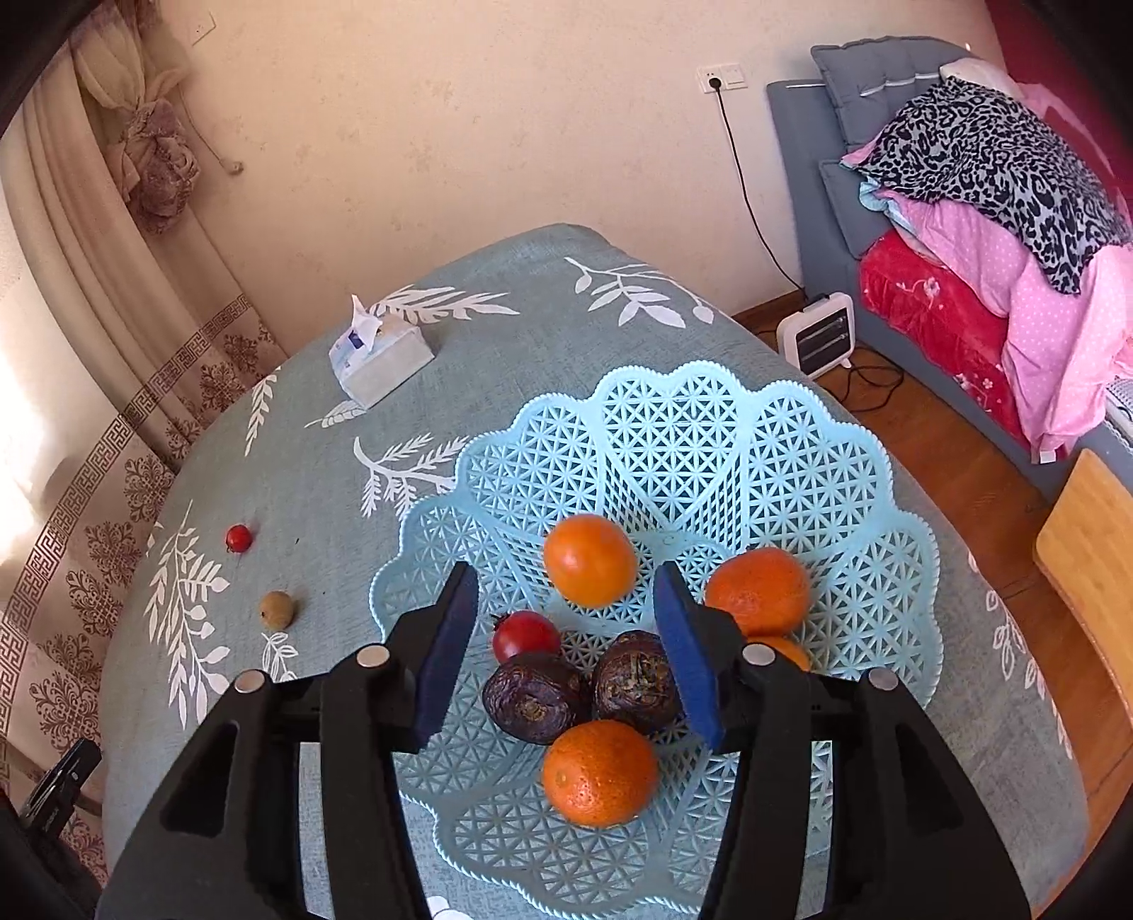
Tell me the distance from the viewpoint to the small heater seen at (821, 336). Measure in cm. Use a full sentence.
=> The camera sees the small heater seen at (821, 336) at a depth of 108.3 centimeters.
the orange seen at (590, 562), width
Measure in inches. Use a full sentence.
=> Side to side, the width of the orange seen at (590, 562) is about 1.4 inches.
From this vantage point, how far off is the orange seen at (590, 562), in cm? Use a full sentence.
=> Seen from the camera, the orange seen at (590, 562) lies at a depth of 16.3 centimeters.
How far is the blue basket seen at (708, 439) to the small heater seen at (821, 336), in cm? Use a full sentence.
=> The estimated distance from the small heater seen at (821, 336) to the blue basket seen at (708, 439) is 119.2 centimeters.
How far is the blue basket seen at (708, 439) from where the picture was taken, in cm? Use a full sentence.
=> The range from the camera to the blue basket seen at (708, 439) is 19.2 centimeters.
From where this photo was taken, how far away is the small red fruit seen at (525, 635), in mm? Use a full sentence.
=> Looking through the camera, the small red fruit seen at (525, 635) is about 168 millimeters away.
